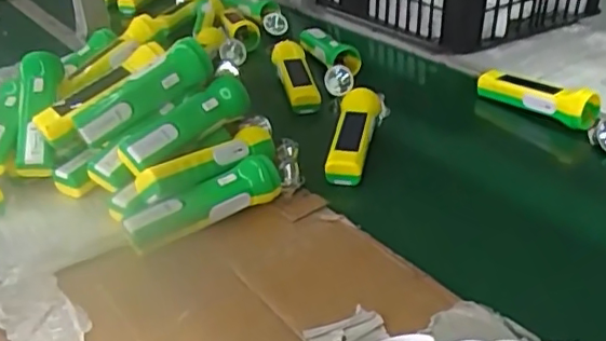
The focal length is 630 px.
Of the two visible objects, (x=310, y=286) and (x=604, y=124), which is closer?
(x=310, y=286)

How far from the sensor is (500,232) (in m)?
0.877

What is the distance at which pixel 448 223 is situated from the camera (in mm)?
876

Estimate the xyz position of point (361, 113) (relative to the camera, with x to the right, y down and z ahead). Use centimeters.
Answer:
(7.2, -7.0, 78.0)

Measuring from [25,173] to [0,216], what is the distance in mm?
55

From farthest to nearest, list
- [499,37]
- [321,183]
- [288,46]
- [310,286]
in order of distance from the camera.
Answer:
1. [499,37]
2. [288,46]
3. [321,183]
4. [310,286]

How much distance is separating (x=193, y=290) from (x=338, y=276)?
0.130 meters

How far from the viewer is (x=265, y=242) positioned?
24.62 inches

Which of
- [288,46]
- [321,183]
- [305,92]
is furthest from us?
[288,46]

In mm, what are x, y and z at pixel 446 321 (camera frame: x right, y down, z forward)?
(119, 125, 524)

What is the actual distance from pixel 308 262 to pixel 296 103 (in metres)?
0.326

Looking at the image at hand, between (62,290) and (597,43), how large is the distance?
92.2 cm

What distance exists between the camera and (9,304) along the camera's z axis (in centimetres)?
54.7

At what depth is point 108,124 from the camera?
2.183ft

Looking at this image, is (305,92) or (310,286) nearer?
(310,286)

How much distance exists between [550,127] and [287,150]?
1.217 feet

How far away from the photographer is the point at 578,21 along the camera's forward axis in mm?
1175

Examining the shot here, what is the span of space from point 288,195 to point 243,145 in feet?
0.245

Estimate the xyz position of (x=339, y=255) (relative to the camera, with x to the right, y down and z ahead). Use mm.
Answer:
(35, 81, 598)

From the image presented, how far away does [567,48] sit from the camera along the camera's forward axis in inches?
41.40

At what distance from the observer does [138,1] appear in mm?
1322

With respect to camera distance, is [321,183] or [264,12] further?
[264,12]

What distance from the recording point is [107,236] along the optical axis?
613 millimetres
